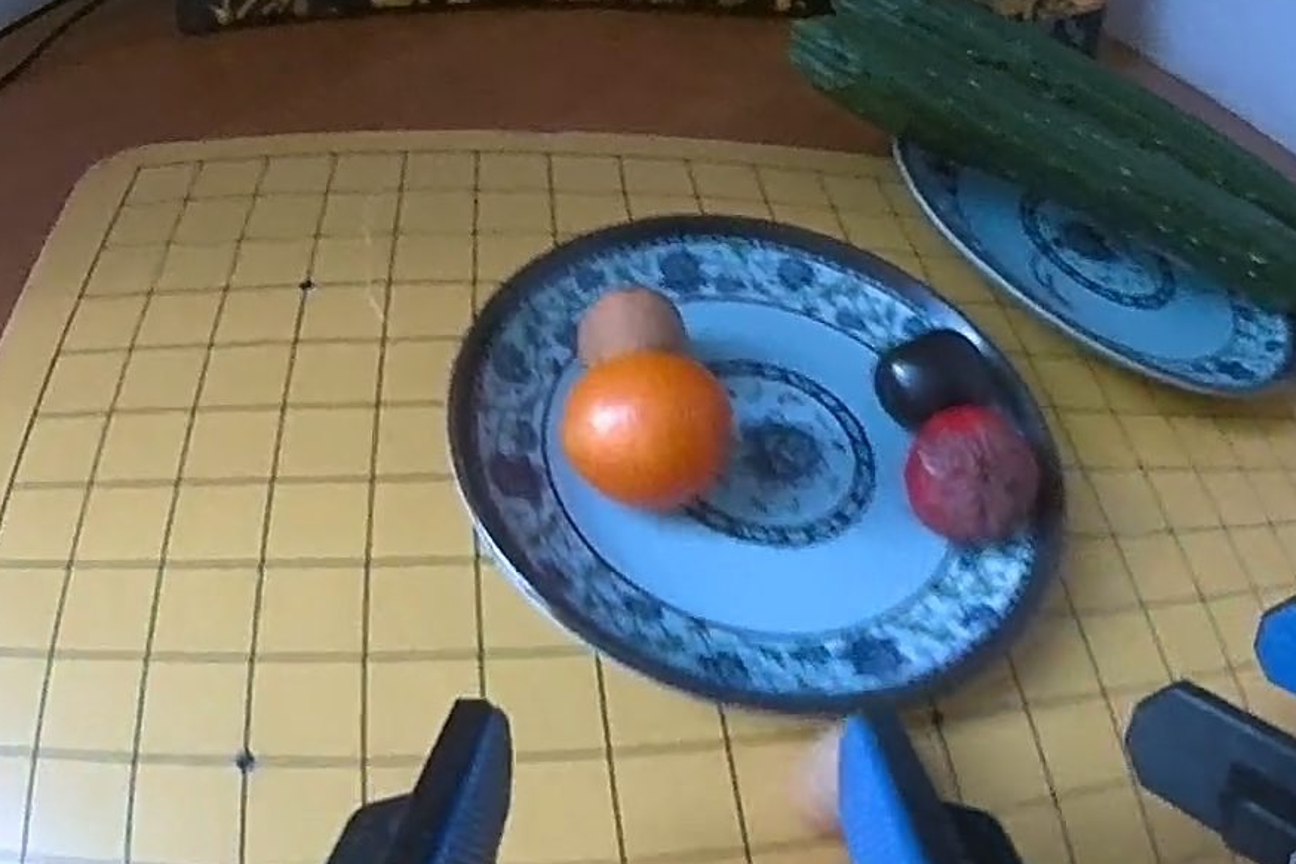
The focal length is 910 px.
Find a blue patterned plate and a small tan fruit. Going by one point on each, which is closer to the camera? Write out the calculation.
Blue patterned plate: pixel (706, 639), depth ≈ 18.0 cm
Small tan fruit: pixel (627, 323), depth ≈ 20.3 cm
Comparison: 18.0 < 20.3
Closer to the camera: blue patterned plate
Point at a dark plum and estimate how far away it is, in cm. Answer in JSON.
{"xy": [931, 375], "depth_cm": 21.3}
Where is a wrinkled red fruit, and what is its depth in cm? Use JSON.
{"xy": [969, 472], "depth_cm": 19.0}
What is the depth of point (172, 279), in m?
0.23
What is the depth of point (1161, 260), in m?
0.31
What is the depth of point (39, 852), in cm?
13.3
